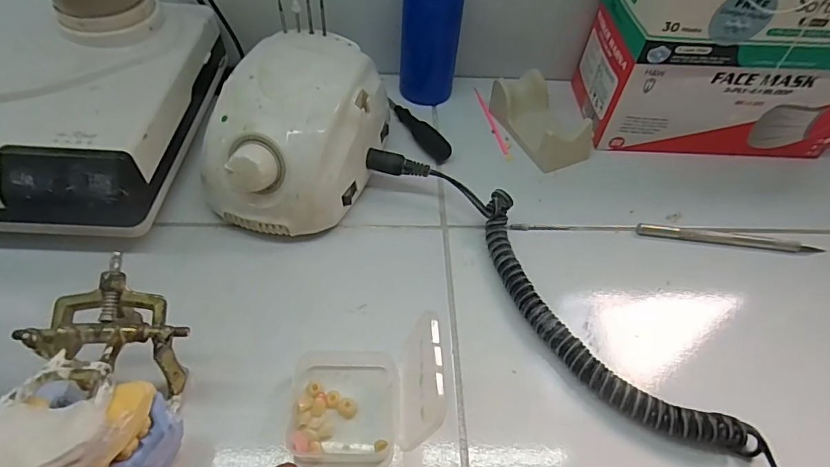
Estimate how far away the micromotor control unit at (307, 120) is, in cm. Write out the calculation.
Edge pixels: (295, 30), (295, 236)
Actual span ≈ 14.7 cm
Span in the image = 236 − 30 = 206 px
Focal length ≈ 480 px
Distance from the camera = focal length × actual span ÷ span in the image = 480 × 14.7 ÷ 206 = 34.3 cm
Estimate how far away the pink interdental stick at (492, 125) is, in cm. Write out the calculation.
Edge pixels: (474, 89), (508, 155)
Actual span ≈ 6.8 cm
Span in the image = √((508 − 474)² + (155 − 89)²) = 74 px
Distance from the camera = focal length × actual span ÷ span in the image = 480 × 6.8 ÷ 74 = 44.1 cm
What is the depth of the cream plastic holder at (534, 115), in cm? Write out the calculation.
Edge pixels: (499, 78), (577, 163)
Actual span ≈ 9.9 cm
Span in the image = √((577 − 499)² + (163 − 78)²) = 115 px
Distance from the camera = focal length × actual span ÷ span in the image = 480 × 9.9 ÷ 115 = 41.3 cm
